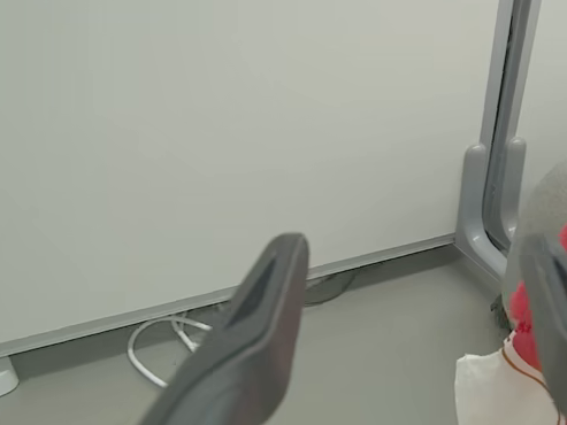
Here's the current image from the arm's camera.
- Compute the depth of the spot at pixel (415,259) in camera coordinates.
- From the lens, the spot at pixel (415,259) is about 38.6 inches away.
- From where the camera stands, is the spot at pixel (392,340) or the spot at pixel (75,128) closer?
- Of the spot at pixel (392,340) and the spot at pixel (75,128), the lower depth value goes to the spot at pixel (75,128).
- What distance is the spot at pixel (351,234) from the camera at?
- From the lens, the spot at pixel (351,234) is about 33.1 inches away.
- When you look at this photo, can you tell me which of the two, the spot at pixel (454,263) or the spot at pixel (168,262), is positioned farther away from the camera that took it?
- In terms of distance to the camera, between the spot at pixel (454,263) and the spot at pixel (168,262) the larger belongs to the spot at pixel (454,263).
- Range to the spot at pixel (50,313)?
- The distance from the camera to the spot at pixel (50,313) is 29.9 inches.
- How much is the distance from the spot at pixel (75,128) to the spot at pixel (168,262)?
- distance from the spot at pixel (75,128) to the spot at pixel (168,262) is roughly 7.9 inches
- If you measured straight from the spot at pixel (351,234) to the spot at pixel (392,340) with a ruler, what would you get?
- The spot at pixel (351,234) and the spot at pixel (392,340) are 6.6 inches apart.
